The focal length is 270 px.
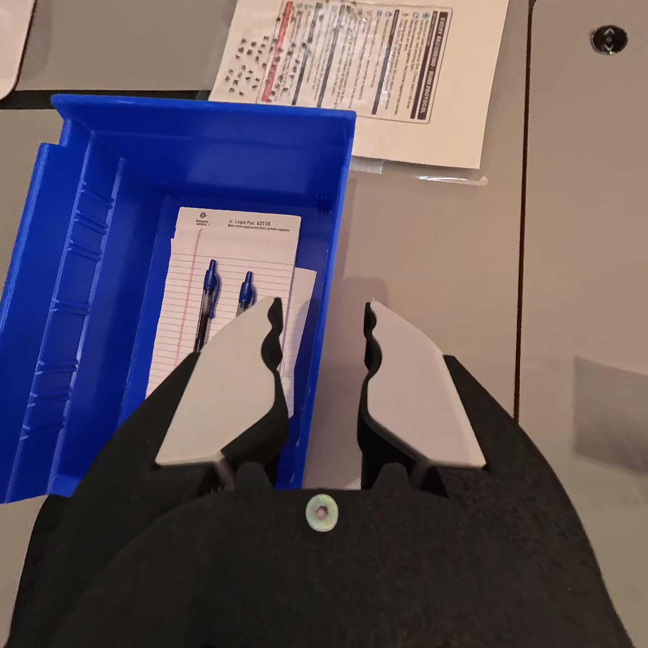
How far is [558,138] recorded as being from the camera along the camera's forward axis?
10.92 inches

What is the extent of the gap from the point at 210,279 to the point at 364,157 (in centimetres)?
19.2

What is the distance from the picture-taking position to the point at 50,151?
18.8cm

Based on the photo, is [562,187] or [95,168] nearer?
[95,168]

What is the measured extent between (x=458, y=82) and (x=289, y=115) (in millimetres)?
208

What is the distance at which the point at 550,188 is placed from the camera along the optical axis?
0.897ft

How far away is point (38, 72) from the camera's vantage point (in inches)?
12.54

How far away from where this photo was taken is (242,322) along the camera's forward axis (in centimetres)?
10.6

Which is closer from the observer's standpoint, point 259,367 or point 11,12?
point 259,367

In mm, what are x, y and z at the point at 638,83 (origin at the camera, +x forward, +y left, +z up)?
(277, -320, 245)

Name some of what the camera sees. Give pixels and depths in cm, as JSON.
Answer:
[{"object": "round lock", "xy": [609, 39], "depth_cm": 28.5}, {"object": "laminated printed sheet", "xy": [361, 70], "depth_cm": 27.8}, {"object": "white lined notepad", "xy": [242, 252], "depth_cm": 26.4}, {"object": "blue plastic bin", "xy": [87, 280], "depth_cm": 22.2}]

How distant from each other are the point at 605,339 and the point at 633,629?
0.252m

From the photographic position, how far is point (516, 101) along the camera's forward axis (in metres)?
0.261

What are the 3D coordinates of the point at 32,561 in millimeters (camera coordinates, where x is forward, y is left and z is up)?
(244, 262, -213)

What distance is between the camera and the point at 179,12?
1.007 ft

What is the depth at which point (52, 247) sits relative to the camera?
0.196 metres

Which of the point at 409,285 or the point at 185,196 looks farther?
the point at 185,196

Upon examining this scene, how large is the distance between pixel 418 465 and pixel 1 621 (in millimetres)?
463
